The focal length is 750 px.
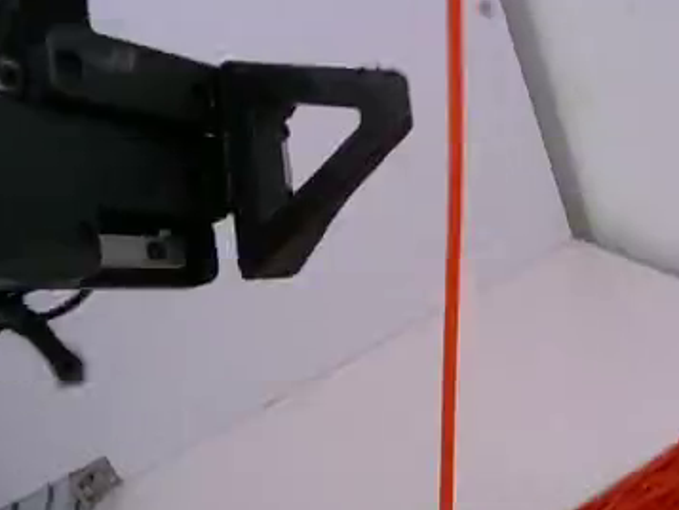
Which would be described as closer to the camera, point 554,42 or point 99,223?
point 99,223

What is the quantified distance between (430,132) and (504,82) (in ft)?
0.358

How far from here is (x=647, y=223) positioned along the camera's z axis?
814 millimetres

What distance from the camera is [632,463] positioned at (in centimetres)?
54.0

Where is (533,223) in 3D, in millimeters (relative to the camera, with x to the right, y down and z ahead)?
(243, -40, 922)

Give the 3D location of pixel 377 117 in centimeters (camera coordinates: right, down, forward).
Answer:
(1.0, -3.5, 19.4)

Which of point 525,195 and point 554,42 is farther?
point 525,195

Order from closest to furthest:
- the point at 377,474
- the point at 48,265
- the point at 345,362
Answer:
the point at 48,265, the point at 377,474, the point at 345,362

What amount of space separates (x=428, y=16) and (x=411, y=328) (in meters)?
0.354

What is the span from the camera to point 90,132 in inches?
8.59

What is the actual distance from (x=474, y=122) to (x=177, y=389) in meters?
0.451

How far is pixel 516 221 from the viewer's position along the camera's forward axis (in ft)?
3.003

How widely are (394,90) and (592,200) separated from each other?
0.778 m

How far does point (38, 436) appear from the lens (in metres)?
0.817

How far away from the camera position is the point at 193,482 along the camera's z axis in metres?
0.785

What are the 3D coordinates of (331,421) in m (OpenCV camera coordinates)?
(-0.007, 0.175, 0.782)

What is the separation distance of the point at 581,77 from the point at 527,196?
0.524 ft

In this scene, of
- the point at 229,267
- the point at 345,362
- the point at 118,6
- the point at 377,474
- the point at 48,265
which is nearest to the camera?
the point at 48,265

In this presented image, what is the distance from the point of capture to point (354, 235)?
0.861 metres

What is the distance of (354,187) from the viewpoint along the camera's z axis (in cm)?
20.4

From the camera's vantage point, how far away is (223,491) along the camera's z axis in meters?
0.741

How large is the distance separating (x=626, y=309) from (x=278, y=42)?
0.450 metres

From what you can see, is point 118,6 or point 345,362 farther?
point 345,362
